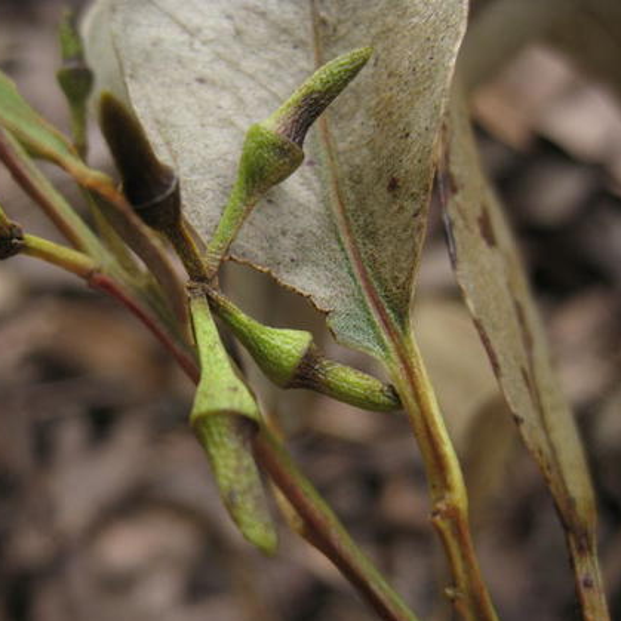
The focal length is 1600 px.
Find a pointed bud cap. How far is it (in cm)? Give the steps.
Position in the image: (228, 432)
Edge pixels: (196, 295), (261, 550)
Span in the image = √((261 − 196)² + (550 − 295)²) = 263 px
Real span ≈ 2.0 cm
Depth = focal length × real span / span in the image = 1600 × 2.0 / 263 = 12.2 cm
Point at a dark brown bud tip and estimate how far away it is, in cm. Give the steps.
Position in the image: (140, 165)
Edge pixels: (103, 92), (169, 224)
Span in the image = √((169 − 103)² + (224 − 92)²) = 148 px
Real span ≈ 1.2 cm
Depth = focal length × real span / span in the image = 1600 × 1.2 / 148 = 13.0 cm
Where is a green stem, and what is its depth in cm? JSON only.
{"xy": [227, 227], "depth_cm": 13.3}
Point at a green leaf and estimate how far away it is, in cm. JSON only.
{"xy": [525, 374], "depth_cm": 14.8}
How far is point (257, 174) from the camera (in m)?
0.132
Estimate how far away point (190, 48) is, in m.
0.152
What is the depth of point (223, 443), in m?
0.123
